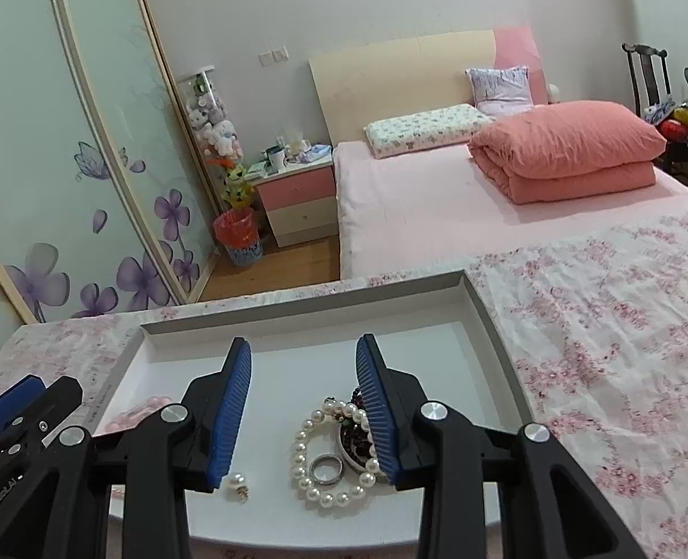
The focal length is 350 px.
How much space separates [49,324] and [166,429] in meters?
0.622

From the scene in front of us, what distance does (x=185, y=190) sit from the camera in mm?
1949

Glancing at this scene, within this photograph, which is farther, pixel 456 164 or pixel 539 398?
pixel 456 164

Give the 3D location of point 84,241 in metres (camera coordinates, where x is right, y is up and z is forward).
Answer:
(-1.015, 0.139, 1.104)

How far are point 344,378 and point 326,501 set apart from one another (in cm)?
10.3

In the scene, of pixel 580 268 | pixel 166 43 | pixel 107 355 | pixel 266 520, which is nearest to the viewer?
pixel 266 520

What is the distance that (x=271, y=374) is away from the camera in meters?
0.291

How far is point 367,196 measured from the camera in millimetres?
1365

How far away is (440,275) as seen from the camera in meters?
0.300

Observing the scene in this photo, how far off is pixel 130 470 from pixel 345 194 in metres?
1.444

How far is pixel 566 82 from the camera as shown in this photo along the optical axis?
6.054 feet

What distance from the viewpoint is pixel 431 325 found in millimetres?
297

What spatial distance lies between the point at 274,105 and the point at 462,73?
121.0 cm

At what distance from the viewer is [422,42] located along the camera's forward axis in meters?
1.734

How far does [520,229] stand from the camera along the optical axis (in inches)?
37.29

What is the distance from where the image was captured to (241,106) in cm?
198.0

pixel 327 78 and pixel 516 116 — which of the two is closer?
pixel 516 116

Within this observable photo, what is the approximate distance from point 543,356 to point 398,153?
1.603 m

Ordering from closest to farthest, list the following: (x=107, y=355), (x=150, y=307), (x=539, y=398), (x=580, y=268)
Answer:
(x=539, y=398), (x=580, y=268), (x=107, y=355), (x=150, y=307)

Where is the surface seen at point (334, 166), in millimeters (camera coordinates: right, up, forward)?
(-45, 625, 1881)

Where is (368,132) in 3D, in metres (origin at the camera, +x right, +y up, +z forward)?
(0.152, 0.813, 1.842)

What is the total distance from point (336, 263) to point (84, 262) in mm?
1243

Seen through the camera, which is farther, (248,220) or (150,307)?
(248,220)
